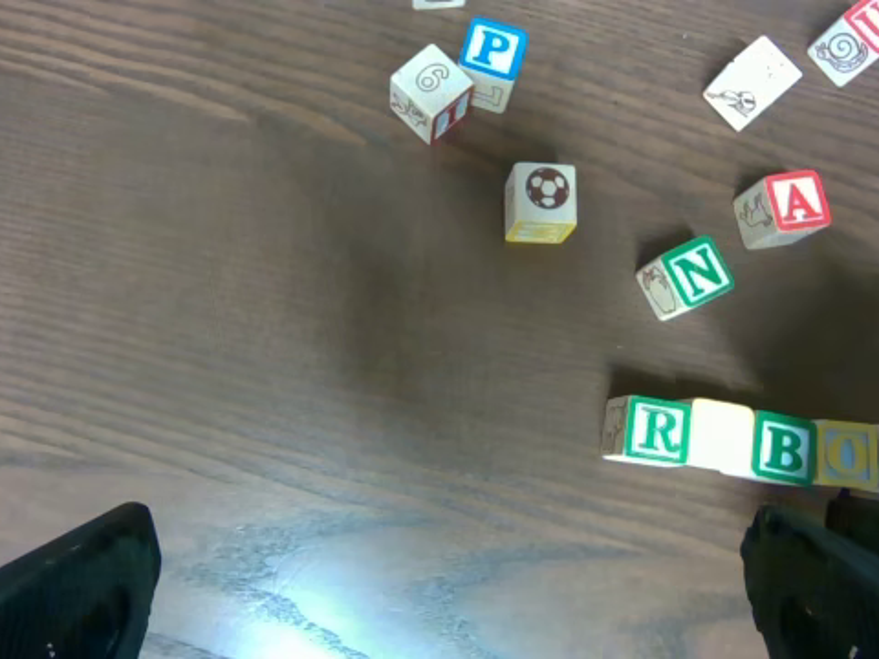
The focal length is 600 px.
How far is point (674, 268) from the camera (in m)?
0.282
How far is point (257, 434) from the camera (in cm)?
28.0
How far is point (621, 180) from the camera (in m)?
0.321
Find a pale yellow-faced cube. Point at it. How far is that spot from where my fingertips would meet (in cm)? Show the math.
Where the fingertips would meet: pixel (439, 540), depth ≈ 9.5 cm
Pale yellow-faced cube: pixel (541, 183), depth ≈ 28.3 cm
Forward = object depth - fingertip depth = 28.3 - 9.5 = 18.8 cm
Right of the fingertips ≈ 4.6 cm
Down from the fingertips ≈ -10.3 cm
Distance = √(forward² + right² + down²) = √(18.8² + 4.6² + (-10.3)²) = 21.9 cm
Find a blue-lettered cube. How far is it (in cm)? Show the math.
Pixel: (497, 43)
Edges: (460, 56), (518, 74)
Size in pixels = √((518 - 460)² + (74 - 56)²) = 61 px
Physical size ≈ 3.0 cm
Distance from the camera = focal length · physical size / size in pixels = 600 · 3.0 / 61 = 29.5 cm
